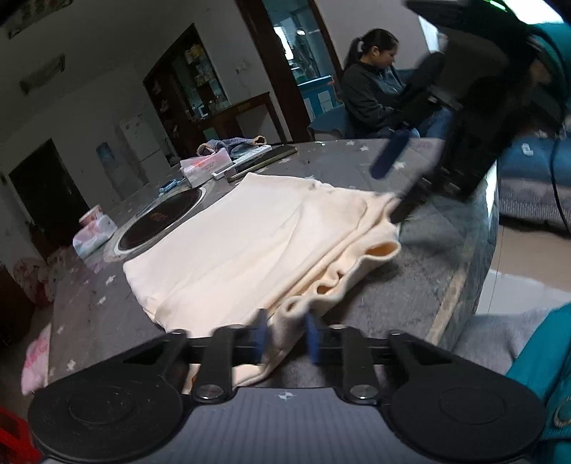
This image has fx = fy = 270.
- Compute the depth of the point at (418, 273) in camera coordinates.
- approximately 18.5 cm
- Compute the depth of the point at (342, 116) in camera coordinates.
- approximately 133.8 cm
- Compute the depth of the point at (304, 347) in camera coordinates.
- approximately 17.1 cm
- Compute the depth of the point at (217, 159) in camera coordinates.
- approximately 60.0 cm
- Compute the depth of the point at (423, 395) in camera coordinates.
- approximately 5.2 cm
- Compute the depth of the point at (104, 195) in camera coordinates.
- approximately 386.2 cm
